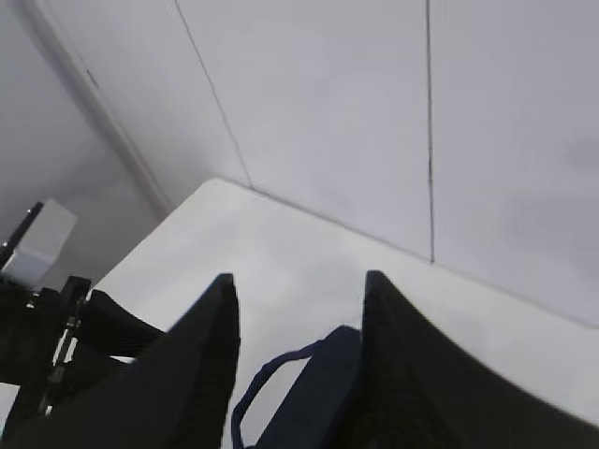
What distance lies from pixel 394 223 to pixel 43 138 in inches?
33.68

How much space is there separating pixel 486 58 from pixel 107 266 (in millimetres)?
1217

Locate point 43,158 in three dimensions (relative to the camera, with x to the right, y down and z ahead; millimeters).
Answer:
(-609, -116, 1092)

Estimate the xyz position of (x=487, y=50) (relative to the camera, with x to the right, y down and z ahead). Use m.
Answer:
(0.171, -0.144, 0.426)

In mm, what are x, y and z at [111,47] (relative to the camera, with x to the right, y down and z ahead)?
(-353, -298, 861)

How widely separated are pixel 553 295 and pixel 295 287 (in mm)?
401

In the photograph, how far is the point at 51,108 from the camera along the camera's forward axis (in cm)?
106.1

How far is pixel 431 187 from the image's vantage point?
23.06 inches

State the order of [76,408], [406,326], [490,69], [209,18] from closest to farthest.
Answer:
1. [76,408]
2. [406,326]
3. [490,69]
4. [209,18]

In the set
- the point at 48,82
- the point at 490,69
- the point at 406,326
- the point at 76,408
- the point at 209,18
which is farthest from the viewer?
the point at 48,82

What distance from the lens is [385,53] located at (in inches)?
19.56

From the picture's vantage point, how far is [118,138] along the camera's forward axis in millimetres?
1132

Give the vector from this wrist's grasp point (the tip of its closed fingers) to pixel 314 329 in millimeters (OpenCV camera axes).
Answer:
(23, 172, 622)

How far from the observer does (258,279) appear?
84.2 centimetres

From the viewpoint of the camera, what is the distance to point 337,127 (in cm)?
62.3

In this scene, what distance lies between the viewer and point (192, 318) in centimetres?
9.2

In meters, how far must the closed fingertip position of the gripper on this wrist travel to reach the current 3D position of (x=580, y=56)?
0.378

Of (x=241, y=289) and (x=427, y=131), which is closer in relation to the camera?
(x=427, y=131)

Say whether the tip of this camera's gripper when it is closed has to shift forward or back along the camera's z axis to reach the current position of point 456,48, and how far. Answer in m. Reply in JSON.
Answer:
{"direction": "forward", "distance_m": 0.321}

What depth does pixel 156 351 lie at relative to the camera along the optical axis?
0.081m

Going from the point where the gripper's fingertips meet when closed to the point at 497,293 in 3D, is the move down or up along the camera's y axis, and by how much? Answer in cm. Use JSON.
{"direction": "down", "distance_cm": 10.4}

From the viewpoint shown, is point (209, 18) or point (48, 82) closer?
point (209, 18)

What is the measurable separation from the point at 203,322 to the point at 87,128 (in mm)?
1184

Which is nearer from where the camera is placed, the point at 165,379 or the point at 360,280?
the point at 165,379

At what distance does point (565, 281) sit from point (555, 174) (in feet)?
0.525

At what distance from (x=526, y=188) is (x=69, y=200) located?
1.077 meters

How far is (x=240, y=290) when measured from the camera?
833 millimetres
